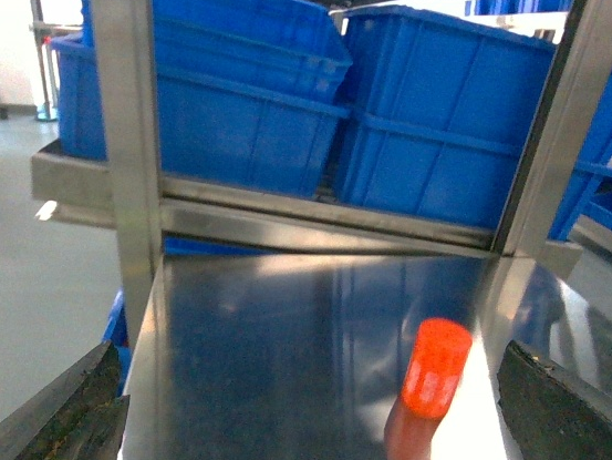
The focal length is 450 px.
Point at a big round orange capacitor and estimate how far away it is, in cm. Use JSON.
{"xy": [443, 346], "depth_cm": 38.8}
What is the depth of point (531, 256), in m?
0.750
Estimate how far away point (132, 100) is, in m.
0.576
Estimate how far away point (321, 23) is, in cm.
73.8
